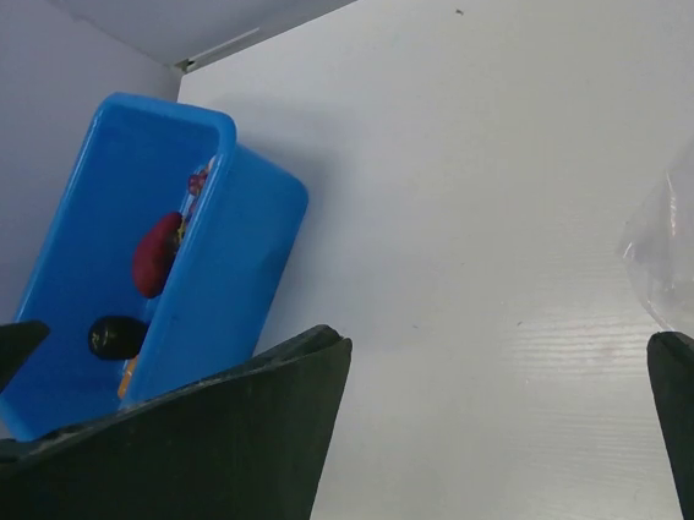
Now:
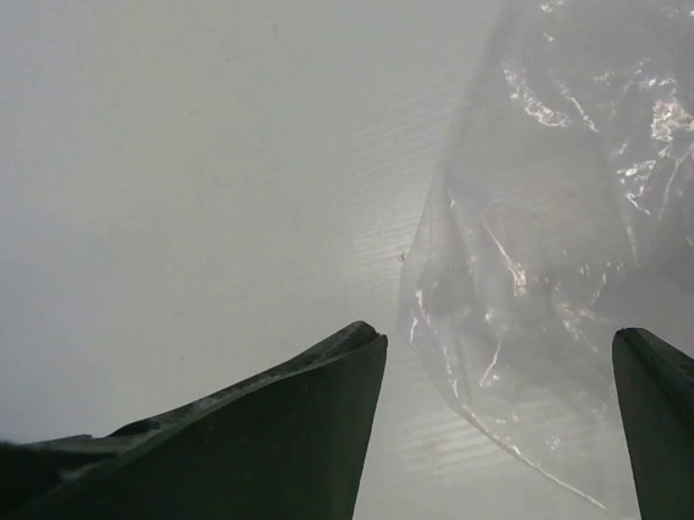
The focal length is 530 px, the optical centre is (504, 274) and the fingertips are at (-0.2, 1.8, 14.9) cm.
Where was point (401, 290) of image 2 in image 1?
[621, 240]
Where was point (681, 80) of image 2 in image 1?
out of view
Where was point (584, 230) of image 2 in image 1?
out of view
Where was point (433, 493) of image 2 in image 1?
[599, 384]
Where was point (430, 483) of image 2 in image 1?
[599, 377]
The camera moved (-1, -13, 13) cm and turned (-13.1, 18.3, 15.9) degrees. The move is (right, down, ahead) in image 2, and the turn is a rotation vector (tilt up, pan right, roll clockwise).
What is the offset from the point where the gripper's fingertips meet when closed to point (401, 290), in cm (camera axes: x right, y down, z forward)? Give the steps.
Same point in image 1: (621, 240)
Lens distortion: small
With the camera's turn undone = (621, 240) rotated by (13.1, -18.3, -15.9) degrees = (421, 108)
Shift in y = 108 - 290 = -182 px
Pixels from centre = 108 - 274 = -166 px
Depth = (focal length * move down - pixels from centre * move ahead) / shift = (530 * (-13) - (-166) * 13) / (-182) = (-6890 - (-2158)) / (-182) = -4732 / (-182) = 26.0 cm
Right of the camera = (x - centre x) * depth / focal length = (401 - 504) * 26.0 / 530 = -5.1 cm
Down from the camera = (y - centre y) * depth / focal length = (290 - 274) * 26.0 / 530 = 0.8 cm
Offset = (right, down, depth) - fingertips = (-5.1, 0.8, 26.0) - (-0.2, 1.8, 14.9) = (-4.9, -1.0, 11.1) cm
Between the fingers? no
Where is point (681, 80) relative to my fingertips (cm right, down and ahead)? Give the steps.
Same point in image 1: out of view, so can't triangulate
Depth ≈ 22.5 cm
Right of the camera = (x - centre x) * depth / focal length = (681 - 504) * 22.5 / 530 = 7.5 cm
Down from the camera = (y - centre y) * depth / focal length = (80 - 274) * 22.5 / 530 = -8.2 cm
Offset = (right, down, depth) - fingertips = (7.5, -8.2, 22.5) - (-0.2, 1.8, 14.9) = (7.7, -10.0, 7.6) cm
Between the fingers? no
